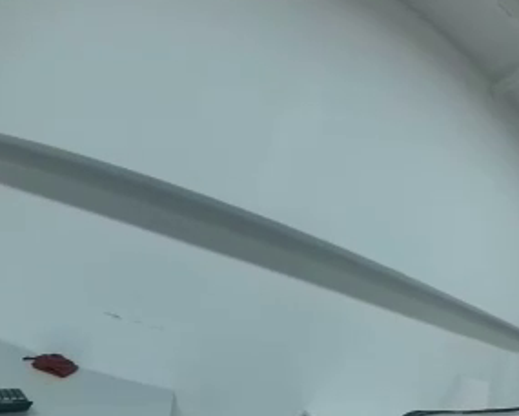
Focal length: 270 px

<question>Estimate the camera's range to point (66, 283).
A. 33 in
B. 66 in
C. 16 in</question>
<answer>A</answer>
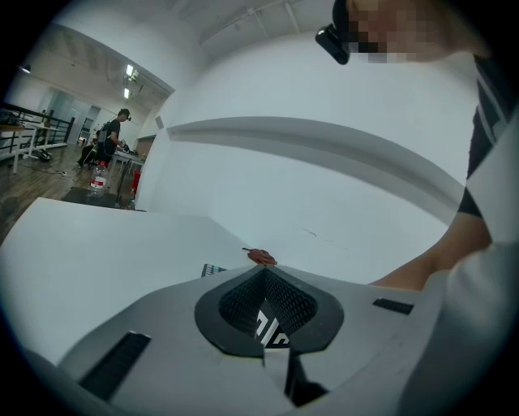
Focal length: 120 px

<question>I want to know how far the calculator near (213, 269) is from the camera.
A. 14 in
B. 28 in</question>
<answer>A</answer>
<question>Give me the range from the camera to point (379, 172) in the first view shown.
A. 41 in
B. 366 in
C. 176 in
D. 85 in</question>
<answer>A</answer>
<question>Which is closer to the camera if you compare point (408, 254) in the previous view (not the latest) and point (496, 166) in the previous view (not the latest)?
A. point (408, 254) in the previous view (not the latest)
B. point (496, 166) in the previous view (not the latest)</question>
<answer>A</answer>
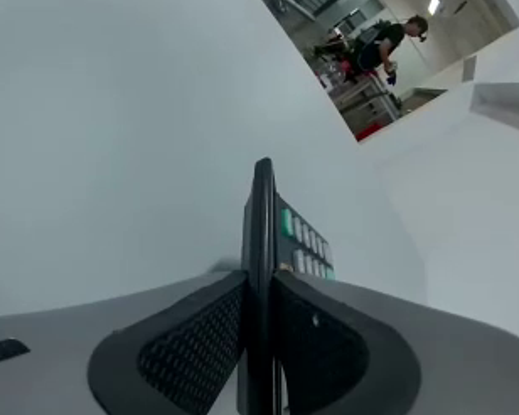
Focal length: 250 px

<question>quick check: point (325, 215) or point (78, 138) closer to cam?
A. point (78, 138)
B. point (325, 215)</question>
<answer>A</answer>
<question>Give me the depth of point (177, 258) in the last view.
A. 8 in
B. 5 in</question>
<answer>B</answer>
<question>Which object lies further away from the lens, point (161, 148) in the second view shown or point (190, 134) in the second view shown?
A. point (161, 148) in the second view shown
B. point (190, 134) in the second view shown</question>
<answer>A</answer>
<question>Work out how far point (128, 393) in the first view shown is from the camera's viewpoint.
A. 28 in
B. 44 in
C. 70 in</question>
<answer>A</answer>
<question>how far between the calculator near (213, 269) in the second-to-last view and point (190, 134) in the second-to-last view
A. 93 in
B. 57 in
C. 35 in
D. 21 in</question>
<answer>B</answer>
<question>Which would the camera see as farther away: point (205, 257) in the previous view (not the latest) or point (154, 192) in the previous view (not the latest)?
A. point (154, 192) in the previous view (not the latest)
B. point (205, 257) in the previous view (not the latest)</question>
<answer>A</answer>
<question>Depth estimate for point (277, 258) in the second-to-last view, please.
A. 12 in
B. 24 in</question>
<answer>B</answer>
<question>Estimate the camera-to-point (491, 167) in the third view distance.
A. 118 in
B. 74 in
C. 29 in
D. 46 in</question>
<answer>C</answer>
